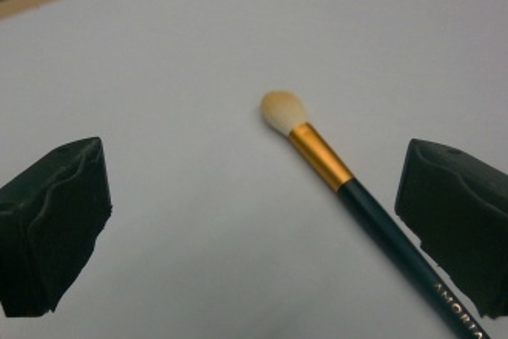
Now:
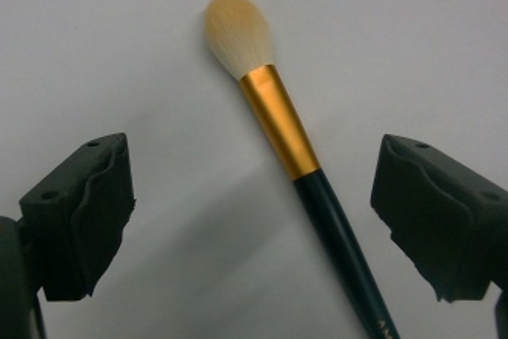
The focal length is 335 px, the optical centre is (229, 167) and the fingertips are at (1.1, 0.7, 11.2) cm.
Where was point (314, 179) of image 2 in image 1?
[354, 187]
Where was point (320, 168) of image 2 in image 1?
[355, 177]
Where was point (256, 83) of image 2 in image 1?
[300, 134]
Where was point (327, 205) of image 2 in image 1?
[367, 204]
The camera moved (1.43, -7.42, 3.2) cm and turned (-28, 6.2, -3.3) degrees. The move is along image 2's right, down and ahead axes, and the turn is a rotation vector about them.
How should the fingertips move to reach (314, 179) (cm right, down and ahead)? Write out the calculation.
Same point in image 1: (354, 187)
Lens distortion: small
With the camera's turn undone = (354, 187) rotated by (28, -6.2, 3.3) degrees = (326, 23)
Disparity in y = 23 - 179 = -156 px
Pixels from centre = 23 - 167 = -144 px
Depth = (focal length × move down - pixels from centre × move ahead) / disparity = (335 × (-7.42) - (-144) × 3.2) / (-156) = (-2485.7 - (-460.8)) / (-156) = -2024.9 / (-156) = 13.0 cm
Right of the camera = (x - centre x) × depth / focal length = (314 - 229) × 13.0 / 335 = 3.3 cm
Down from the camera = (y - centre y) × depth / focal length = (179 - 167) × 13.0 / 335 = 0.5 cm
From the fingertips = (right, down, depth) - fingertips = (3.3, 0.5, 13.0) - (1.1, 0.7, 11.2) = (2.2, -0.2, 1.8) cm
If I closed now, would that point be between the fingertips? no
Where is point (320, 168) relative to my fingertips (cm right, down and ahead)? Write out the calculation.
Same point in image 1: (355, 177)
Lens distortion: small
With the camera's turn undone = (355, 177) rotated by (28, -6.2, 3.3) degrees = (330, 12)
Disparity in y = 12 - 168 = -156 px
Pixels from centre = 12 - 167 = -155 px
Depth = (focal length × move down - pixels from centre × move ahead) / disparity = (335 × (-7.42) - (-155) × 3.2) / (-156) = (-2485.7 - (-496)) / (-156) = -1989.7 / (-156) = 12.8 cm
Right of the camera = (x - centre x) × depth / focal length = (320 - 229) × 12.8 / 335 = 3.5 cm
Down from the camera = (y - centre y) × depth / focal length = (168 - 167) × 12.8 / 335 = 0.0 cm
From the fingertips = (right, down, depth) - fingertips = (3.5, 0.0, 12.8) - (1.1, 0.7, 11.2) = (2.4, -0.7, 1.6) cm
If I closed now, would that point be between the fingertips? no
